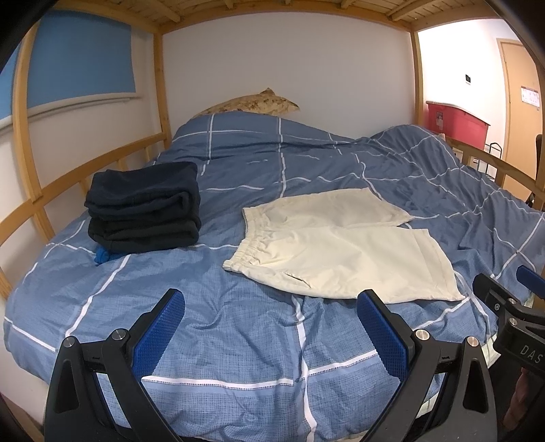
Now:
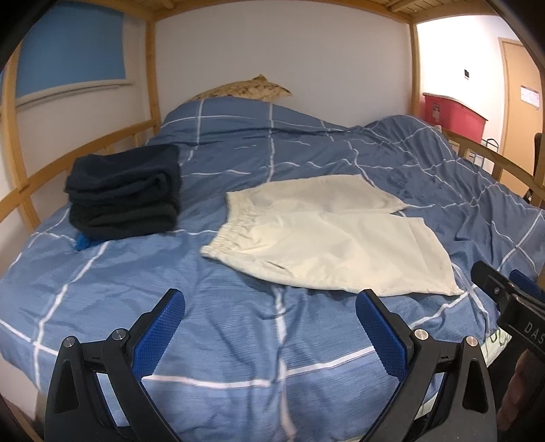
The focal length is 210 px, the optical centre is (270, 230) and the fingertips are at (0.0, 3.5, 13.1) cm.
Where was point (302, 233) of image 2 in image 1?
[317, 248]
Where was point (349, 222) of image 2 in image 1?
[358, 236]
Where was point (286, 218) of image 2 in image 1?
[300, 233]
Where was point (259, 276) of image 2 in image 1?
[279, 288]
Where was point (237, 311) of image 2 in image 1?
[262, 320]
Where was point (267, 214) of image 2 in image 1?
[283, 229]
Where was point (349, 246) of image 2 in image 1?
[359, 259]
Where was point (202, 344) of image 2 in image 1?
[231, 350]
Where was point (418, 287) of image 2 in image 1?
[423, 295]
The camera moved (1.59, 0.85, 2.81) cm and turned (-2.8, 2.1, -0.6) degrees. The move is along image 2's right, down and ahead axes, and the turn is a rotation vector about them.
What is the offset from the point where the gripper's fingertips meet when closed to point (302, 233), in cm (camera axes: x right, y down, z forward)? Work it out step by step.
In image 1: (317, 248)
Lens distortion: small
Without the rotation = (317, 248) rotated by (2.8, -2.1, 0.6) degrees = (309, 238)
Parallax in x = 309 - 302 = 7 px, too small to triangulate
Estimated depth: about 33.7 cm
Right of the camera: about 5.3 cm
Down from the camera: about 0.5 cm
From the fingertips = (right, down, depth) - fingertips = (5.3, 0.5, 33.7) - (0.0, 3.5, 13.1) = (5.3, -3.0, 20.6) cm
Between the fingers? no
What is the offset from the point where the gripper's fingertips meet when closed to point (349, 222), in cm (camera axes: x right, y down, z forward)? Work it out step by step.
In image 1: (358, 236)
Lens distortion: small
Without the rotation = (358, 236) rotated by (2.8, -2.1, 0.6) degrees = (349, 227)
Parallax in y = 227 - 222 = 5 px, too small to triangulate
Estimated depth: about 35.2 cm
Right of the camera: about 14.0 cm
Down from the camera: about -1.4 cm
From the fingertips = (right, down, depth) - fingertips = (14.0, -1.4, 35.2) - (0.0, 3.5, 13.1) = (14.0, -4.9, 22.1) cm
Between the fingers? no
